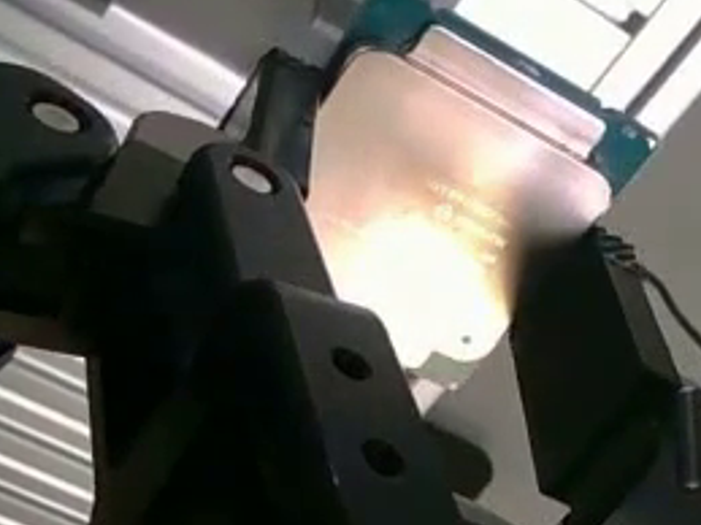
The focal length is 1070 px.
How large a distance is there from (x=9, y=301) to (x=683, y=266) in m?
1.438

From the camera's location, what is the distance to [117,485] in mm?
96

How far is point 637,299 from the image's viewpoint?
13.9 cm

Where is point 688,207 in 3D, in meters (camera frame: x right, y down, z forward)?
(0.450, -0.074, 1.399)

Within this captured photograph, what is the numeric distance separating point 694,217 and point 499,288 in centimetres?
133.0

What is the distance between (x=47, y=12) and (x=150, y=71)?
0.043 m

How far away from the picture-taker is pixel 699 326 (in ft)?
4.953

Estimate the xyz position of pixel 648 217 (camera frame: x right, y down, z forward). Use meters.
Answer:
(0.398, -0.060, 1.409)

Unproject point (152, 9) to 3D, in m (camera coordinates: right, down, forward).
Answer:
(-0.073, -0.094, 0.396)

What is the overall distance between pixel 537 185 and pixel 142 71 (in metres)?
0.301

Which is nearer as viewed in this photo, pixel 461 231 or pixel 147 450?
pixel 147 450

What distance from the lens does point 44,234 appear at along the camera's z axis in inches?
4.00

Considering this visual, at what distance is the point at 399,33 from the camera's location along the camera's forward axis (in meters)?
0.134

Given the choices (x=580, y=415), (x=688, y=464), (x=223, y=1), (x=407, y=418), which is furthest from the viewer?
(x=223, y=1)

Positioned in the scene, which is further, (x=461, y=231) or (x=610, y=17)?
(x=610, y=17)

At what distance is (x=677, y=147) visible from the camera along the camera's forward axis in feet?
4.429

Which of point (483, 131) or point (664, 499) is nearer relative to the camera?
point (664, 499)

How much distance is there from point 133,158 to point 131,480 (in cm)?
3.5

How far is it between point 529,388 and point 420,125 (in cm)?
3.9

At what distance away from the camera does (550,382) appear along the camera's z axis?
141mm

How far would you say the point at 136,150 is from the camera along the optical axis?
0.371ft

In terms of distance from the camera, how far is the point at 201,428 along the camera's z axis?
3.47 inches

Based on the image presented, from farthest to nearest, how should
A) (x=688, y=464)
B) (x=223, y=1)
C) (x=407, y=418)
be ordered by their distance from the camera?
1. (x=223, y=1)
2. (x=688, y=464)
3. (x=407, y=418)
